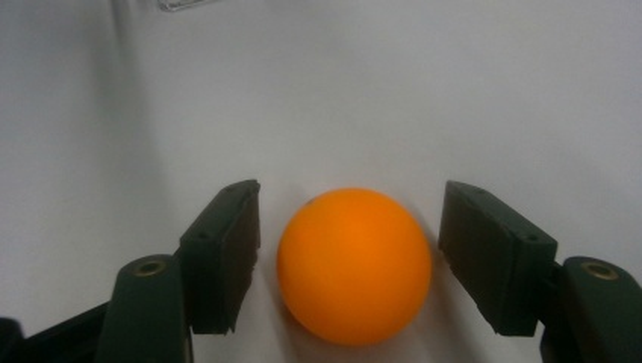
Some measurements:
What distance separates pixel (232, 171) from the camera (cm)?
Approximately 13.0 cm.

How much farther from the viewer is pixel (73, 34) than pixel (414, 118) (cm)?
Pixel (73, 34) is farther by 3.5 cm.

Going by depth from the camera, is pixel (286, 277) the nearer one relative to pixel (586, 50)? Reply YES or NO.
YES

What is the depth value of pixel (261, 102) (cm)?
Close to 14.9 cm.

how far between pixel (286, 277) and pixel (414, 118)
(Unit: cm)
They're about 9.3 cm apart.

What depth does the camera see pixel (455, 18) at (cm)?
I'd estimate 17.7 cm.

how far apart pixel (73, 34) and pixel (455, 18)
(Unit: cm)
The distance is about 20.7 cm.

